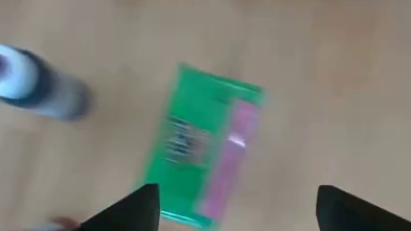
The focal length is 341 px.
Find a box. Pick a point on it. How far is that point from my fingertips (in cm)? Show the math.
Where the fingertips would meet: pixel (243, 199), depth ≈ 10.9 cm
Box: pixel (206, 149), depth ≈ 14.8 cm
Forward = object depth − fingertip depth = 14.8 − 10.9 = 3.9 cm
Right of the fingertips ≈ -1.2 cm
Down from the fingertips ≈ -1.5 cm
Distance = √(forward² + right² + down²) = √(3.9² + (-1.2)² + (-1.5)²) = 4.3 cm
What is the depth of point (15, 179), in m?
0.274
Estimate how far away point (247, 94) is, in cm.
15.3
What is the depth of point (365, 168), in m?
0.270
